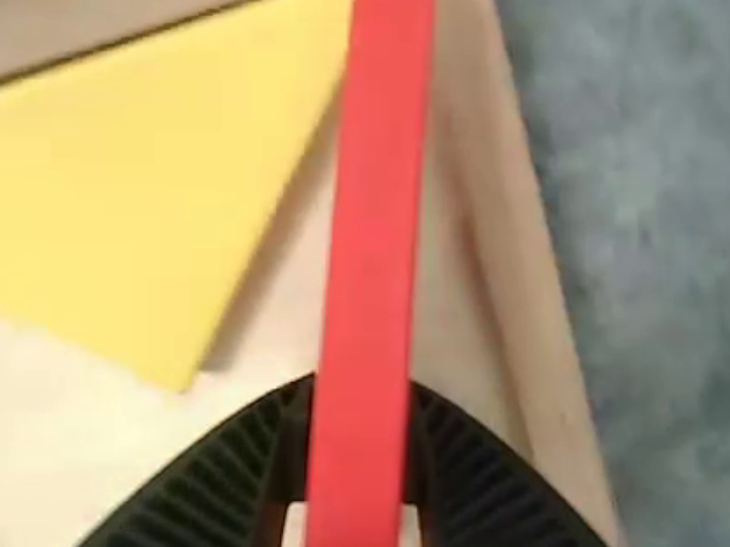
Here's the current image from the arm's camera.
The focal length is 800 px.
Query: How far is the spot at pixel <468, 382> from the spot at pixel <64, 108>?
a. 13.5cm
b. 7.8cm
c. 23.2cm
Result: b
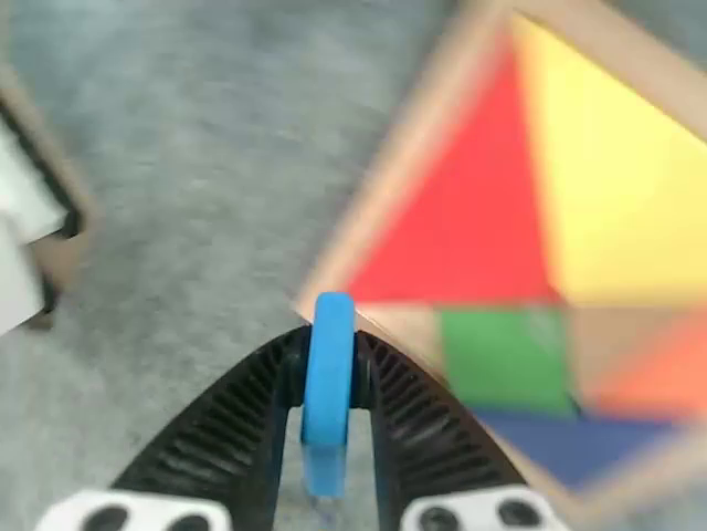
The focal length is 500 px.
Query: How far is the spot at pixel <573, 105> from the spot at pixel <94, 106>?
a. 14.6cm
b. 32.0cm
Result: a
